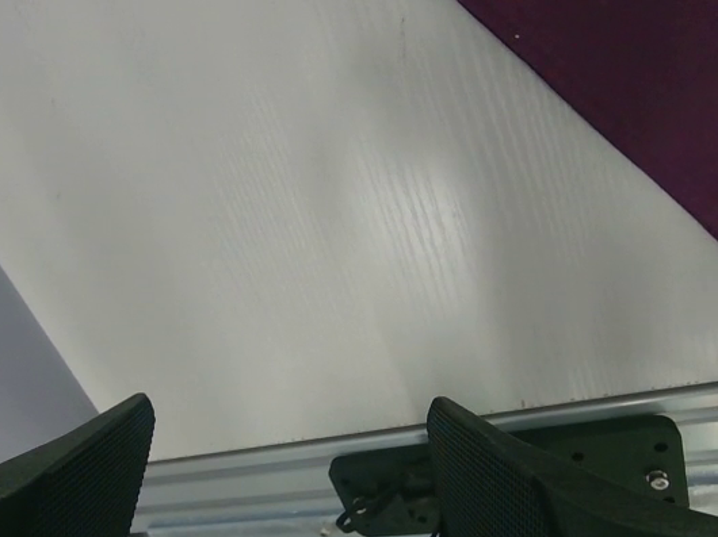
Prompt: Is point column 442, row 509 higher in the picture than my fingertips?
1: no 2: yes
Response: 1

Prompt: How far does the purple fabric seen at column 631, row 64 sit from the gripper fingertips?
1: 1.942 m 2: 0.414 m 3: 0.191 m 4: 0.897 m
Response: 3

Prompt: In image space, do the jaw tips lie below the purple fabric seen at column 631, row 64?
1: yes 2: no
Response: 1

